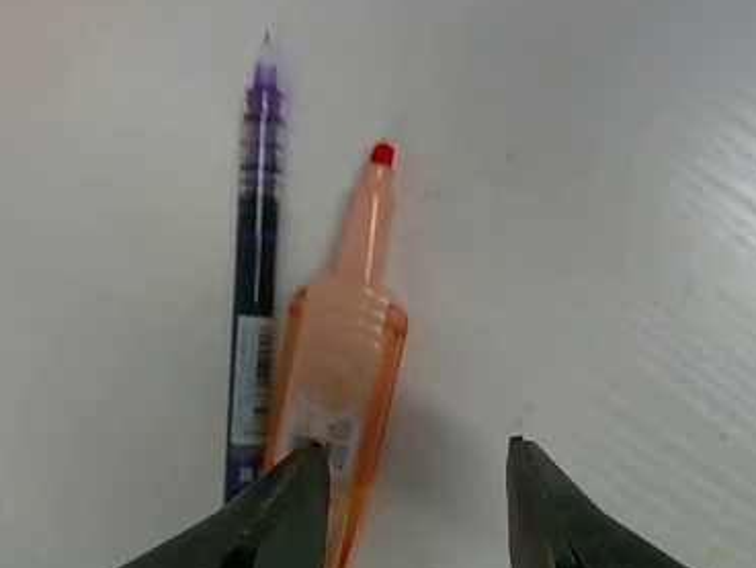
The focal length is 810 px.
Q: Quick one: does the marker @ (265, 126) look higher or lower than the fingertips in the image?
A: The marker @ (265, 126) is higher in the image.
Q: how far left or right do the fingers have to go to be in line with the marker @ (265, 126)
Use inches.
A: From here, 1.4 inches to the left.
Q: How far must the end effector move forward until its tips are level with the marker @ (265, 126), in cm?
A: Looks like 7.5 centimetres.
